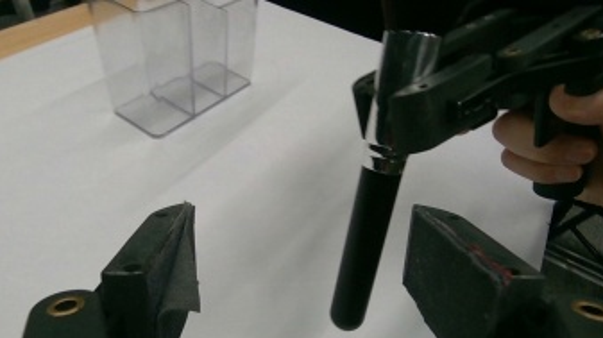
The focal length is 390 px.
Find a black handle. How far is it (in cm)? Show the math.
Pixel: (378, 185)
Edges: (346, 246), (379, 253)
Apparent span = √((379 - 346)² + (253 - 246)²) = 34 px
Real span ≈ 1.4 cm
Depth = focal length × real span / apparent span = 390 × 1.4 / 34 = 16.1 cm
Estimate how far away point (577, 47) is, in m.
0.134
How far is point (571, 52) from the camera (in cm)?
13.5
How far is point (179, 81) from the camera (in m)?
0.303
